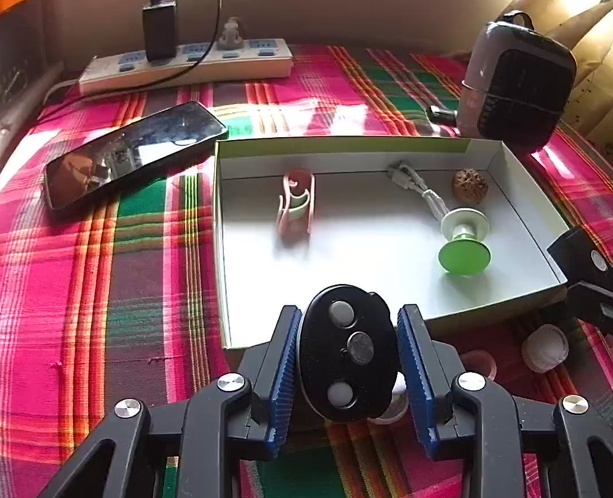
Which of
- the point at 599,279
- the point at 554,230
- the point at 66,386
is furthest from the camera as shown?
the point at 554,230

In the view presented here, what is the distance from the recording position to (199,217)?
23.0 cm

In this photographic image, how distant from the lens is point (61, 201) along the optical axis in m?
0.214

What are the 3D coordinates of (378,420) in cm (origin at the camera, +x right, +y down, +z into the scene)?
(3.1, 8.0, 14.7)

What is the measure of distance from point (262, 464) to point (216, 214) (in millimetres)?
134

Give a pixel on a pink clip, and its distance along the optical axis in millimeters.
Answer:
[295,204], 228 millimeters

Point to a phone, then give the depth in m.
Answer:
(133,155), 0.248 m

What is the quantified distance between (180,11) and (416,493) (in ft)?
1.969

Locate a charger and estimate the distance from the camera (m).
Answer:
[160, 32], 0.312 m

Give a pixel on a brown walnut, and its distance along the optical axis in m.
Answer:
(470, 185), 0.244 m

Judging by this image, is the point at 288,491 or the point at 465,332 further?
the point at 465,332

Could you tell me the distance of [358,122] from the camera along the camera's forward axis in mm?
320

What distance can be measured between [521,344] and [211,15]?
0.557 metres

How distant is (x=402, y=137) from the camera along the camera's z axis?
247 mm

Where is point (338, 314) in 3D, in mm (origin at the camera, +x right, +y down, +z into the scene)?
(10, 21, 111)

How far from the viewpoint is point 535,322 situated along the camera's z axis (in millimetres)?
197

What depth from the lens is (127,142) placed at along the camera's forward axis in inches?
10.20

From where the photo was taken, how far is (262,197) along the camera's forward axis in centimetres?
24.2

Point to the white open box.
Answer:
(531, 192)

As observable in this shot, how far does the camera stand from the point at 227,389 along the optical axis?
3.16 inches

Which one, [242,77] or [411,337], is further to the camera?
[242,77]

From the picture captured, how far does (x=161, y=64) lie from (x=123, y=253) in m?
0.245

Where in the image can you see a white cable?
(420, 185)
